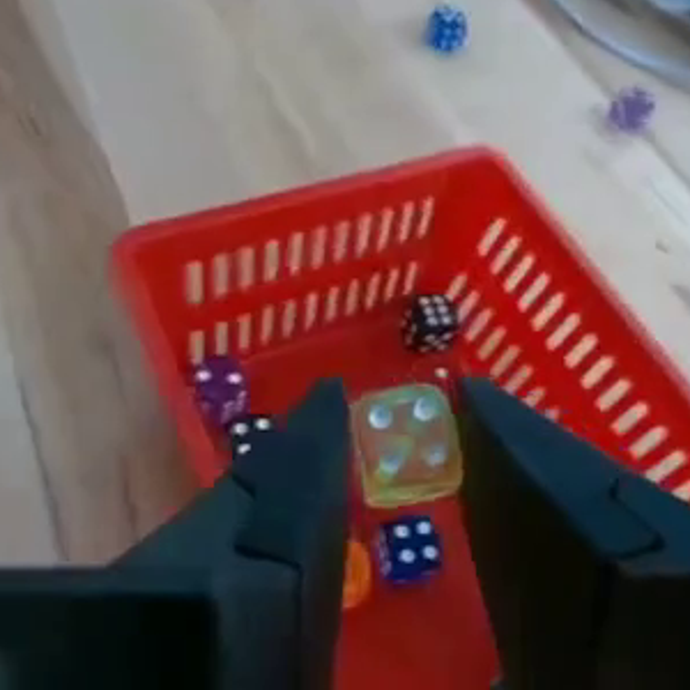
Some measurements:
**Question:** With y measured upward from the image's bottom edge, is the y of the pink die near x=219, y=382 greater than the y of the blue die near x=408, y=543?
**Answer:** yes

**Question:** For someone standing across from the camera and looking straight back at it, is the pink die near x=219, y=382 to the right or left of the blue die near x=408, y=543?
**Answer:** right

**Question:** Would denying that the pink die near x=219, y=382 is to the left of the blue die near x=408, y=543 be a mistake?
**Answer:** yes

